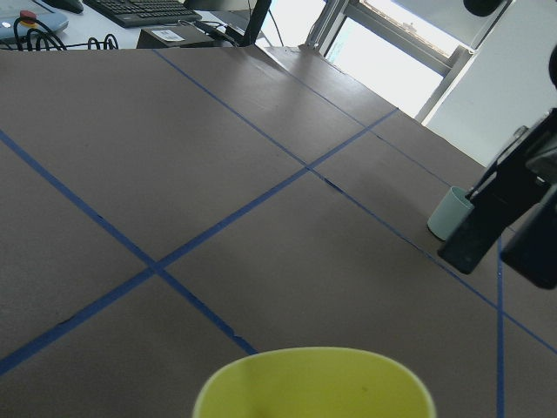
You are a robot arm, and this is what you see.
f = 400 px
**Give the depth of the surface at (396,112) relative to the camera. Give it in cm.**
132.7 cm

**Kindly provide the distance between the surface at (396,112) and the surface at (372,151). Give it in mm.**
452 mm

